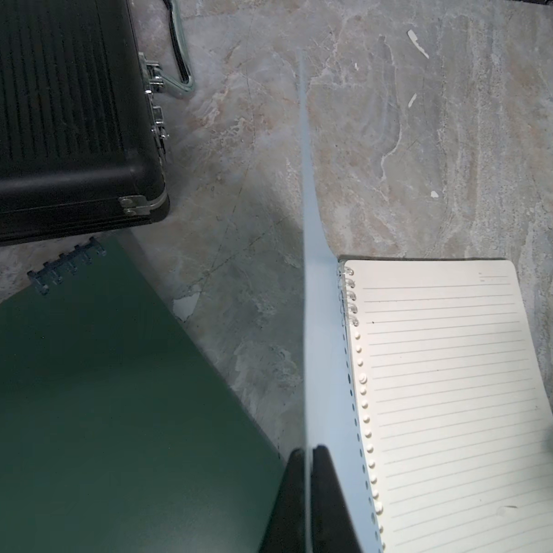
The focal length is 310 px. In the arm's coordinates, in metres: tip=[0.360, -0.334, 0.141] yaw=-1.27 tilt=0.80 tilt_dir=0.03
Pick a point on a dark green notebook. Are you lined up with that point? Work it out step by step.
Dark green notebook: pixel (64, 432)
Spot straight below the gripper: (262, 414)
Error right in the image ≈ -0.115 m
Error up in the image ≈ -0.006 m
Image right, in the arm's axes = (cos(yaw), sin(yaw)) = (cos(-1.27), sin(-1.27)) = (0.296, -0.955)
Image up, in the arm's axes = (-sin(yaw), cos(yaw)) = (0.955, 0.296)
Move = error right · image right + error up · image up = -0.115 · (0.296, -0.955) + (-0.006) · (0.955, 0.296) = (-0.040, 0.108) m
Goal = tip + move = (0.360, -0.334) + (-0.040, 0.108) = (0.320, -0.226) m
Distance to move = √((-0.040)² + 0.108²) = 0.115 m
Lined up (within 0.02 m)? 0.115 ≥ 0.02, so no
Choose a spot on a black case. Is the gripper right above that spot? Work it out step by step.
Black case: pixel (18, 131)
Spot straight below the gripper: (262, 414)
Error right in the image ≈ -0.138 m
Error up in the image ≈ 0.138 m
Image right, in the arm's axes = (cos(yaw), sin(yaw)) = (cos(-1.27), sin(-1.27)) = (0.296, -0.955)
Image up, in the arm's axes = (-sin(yaw), cos(yaw)) = (0.955, 0.296)
Move = error right · image right + error up · image up = -0.138 · (0.296, -0.955) + 0.138 · (0.955, 0.296) = (0.091, 0.173) m
Goal = tip + move = (0.360, -0.334) + (0.091, 0.173) = (0.451, -0.161) m
Distance to move = √(0.091² + 0.173²) = 0.195 m
Lined up (within 0.02 m)? 0.195 ≥ 0.02, so no
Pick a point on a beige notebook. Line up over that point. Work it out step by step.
Beige notebook: pixel (464, 448)
Spot straight below the gripper: (262, 414)
Error right in the image ≈ 0.159 m
Error up in the image ≈ -0.027 m
Image right, in the arm's axes = (cos(yaw), sin(yaw)) = (cos(-1.27), sin(-1.27)) = (0.296, -0.955)
Image up, in the arm's axes = (-sin(yaw), cos(yaw)) = (0.955, 0.296)
Move = error right · image right + error up · image up = 0.159 · (0.296, -0.955) + (-0.027) · (0.955, 0.296) = (0.021, -0.160) m
Goal = tip + move = (0.360, -0.334) + (0.021, -0.160) = (0.381, -0.494) m
Distance to move = √(0.021² + (-0.160)²) = 0.161 m
Lined up already (within 0.02 m)? 0.161 ≥ 0.02, so no
